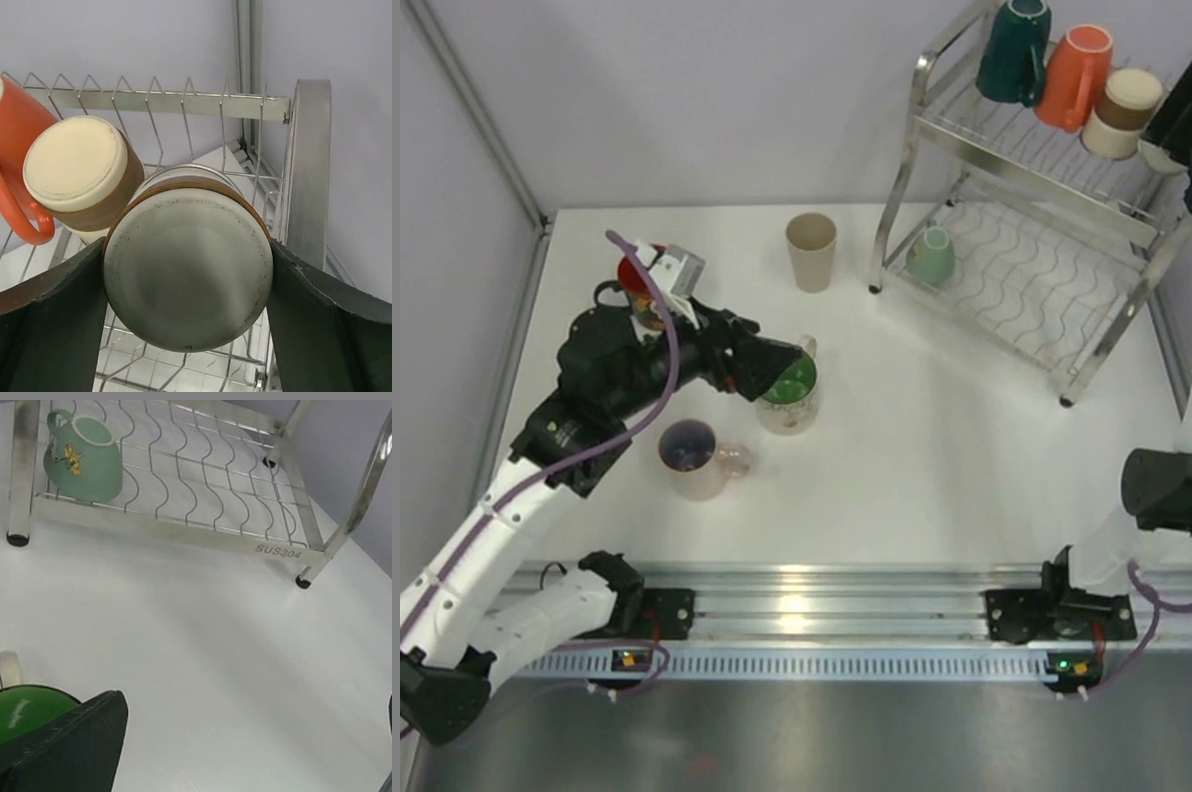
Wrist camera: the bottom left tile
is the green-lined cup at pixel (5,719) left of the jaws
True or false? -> true
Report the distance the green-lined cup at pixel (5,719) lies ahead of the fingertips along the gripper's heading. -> 10.1 centimeters forward.
